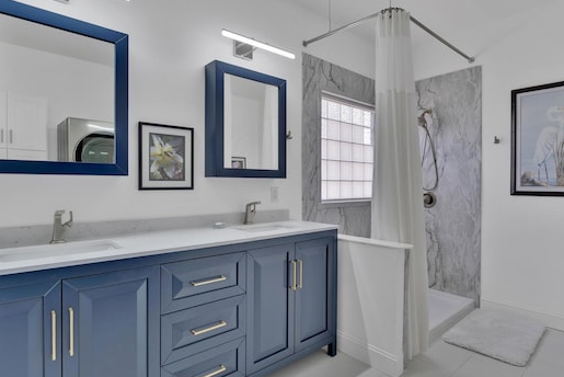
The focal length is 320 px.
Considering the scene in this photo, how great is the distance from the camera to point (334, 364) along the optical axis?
220 cm

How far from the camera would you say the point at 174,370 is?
60.3 inches

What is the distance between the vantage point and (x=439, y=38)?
2.53 meters

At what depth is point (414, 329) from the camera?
2.24m

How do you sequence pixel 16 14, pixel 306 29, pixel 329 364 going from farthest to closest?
pixel 306 29 > pixel 329 364 > pixel 16 14

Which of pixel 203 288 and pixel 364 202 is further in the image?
pixel 364 202

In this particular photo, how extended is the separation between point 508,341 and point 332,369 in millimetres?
1455

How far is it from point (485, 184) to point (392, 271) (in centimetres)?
180

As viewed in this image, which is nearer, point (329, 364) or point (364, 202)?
point (329, 364)

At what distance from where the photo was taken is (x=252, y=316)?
183 centimetres

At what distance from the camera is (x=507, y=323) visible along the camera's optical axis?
9.03 feet

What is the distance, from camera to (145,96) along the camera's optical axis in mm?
1934

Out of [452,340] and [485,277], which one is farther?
[485,277]

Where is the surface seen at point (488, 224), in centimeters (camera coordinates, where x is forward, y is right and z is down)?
(313, 205, 35)

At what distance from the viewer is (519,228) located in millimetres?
2946

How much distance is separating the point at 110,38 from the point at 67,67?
0.93ft

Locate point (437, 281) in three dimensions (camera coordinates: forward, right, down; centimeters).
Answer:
(349, 171, 102)

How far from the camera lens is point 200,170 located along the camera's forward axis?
2200 mm

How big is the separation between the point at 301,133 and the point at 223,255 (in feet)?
4.90

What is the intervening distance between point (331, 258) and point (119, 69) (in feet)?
5.95

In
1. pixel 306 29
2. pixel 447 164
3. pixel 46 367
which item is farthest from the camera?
pixel 447 164

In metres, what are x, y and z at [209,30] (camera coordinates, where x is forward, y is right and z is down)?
(2.22, -0.51, -1.12)

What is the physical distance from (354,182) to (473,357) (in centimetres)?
183
